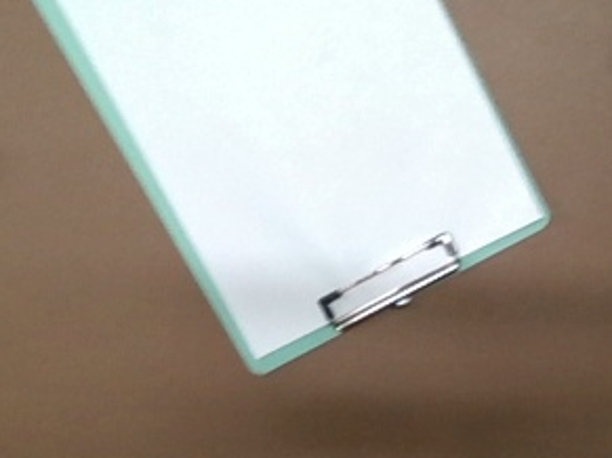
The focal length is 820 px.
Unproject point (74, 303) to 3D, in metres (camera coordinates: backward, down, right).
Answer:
(-0.561, 0.052, -0.158)

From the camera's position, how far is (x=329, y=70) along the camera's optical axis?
1.712ft

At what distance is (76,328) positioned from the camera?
22.14 inches

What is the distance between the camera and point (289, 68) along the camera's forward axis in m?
0.525

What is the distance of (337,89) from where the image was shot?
0.522 metres

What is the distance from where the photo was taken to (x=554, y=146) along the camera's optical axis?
512 mm

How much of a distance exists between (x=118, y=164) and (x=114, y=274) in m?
0.073

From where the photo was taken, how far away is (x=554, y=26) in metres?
0.504

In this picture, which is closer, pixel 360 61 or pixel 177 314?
pixel 360 61

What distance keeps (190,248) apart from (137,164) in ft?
0.211

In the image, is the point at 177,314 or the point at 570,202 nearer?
the point at 570,202

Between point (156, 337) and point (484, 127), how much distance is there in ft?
0.845

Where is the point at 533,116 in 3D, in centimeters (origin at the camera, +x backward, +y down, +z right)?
(-51.1, -7.0, 14.2)

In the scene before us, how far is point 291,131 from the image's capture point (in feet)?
1.734

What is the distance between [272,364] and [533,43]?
0.871 ft

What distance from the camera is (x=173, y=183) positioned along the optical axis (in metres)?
0.542

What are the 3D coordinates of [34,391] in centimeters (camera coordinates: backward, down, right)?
(-57.1, 11.5, -19.1)

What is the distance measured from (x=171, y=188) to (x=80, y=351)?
0.132 metres

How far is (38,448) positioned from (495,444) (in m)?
0.322

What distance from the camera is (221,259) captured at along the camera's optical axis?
1.783ft
